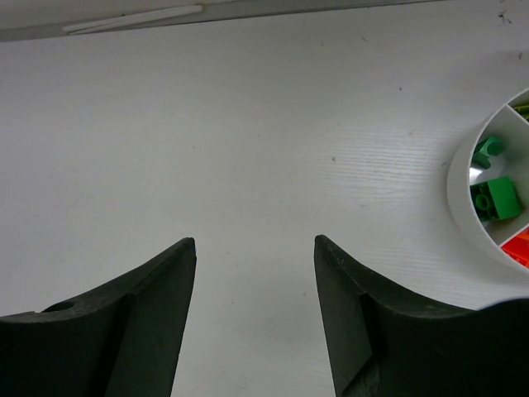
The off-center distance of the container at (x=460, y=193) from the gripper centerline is 16.1 cm right.
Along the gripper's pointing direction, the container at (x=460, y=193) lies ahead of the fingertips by 8.9 cm.
